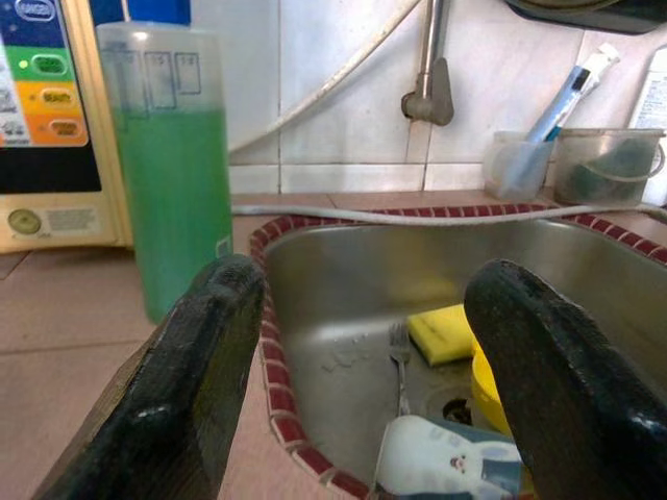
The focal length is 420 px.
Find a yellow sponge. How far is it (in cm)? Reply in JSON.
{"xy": [441, 332], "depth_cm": 49.6}
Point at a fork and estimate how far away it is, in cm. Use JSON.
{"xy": [399, 341], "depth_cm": 51.3}
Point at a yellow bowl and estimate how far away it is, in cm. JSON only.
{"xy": [485, 393], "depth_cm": 37.8}
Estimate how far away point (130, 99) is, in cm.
20.8
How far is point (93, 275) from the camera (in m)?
0.319
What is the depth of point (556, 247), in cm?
51.8
